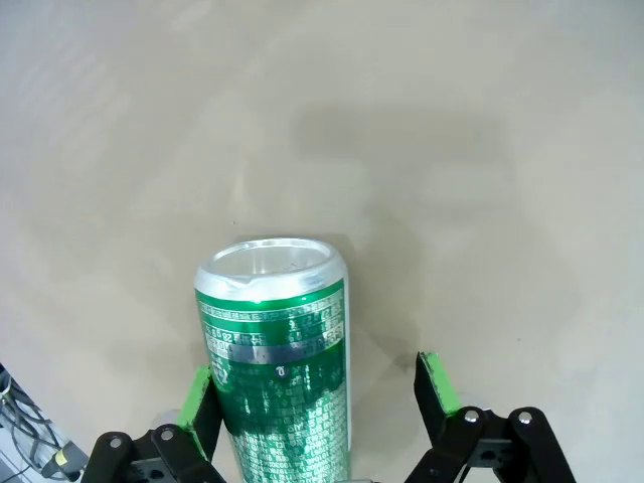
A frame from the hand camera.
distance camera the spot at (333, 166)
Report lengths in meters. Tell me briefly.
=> Around 0.140 m.
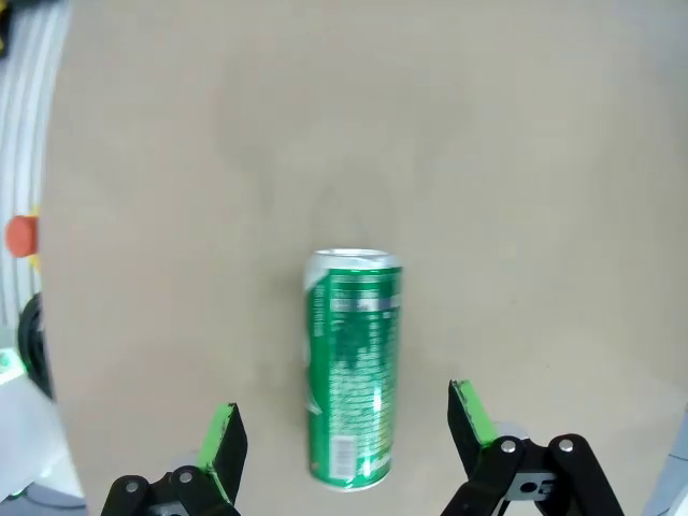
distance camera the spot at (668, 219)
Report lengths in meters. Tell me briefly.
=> Around 0.246 m.
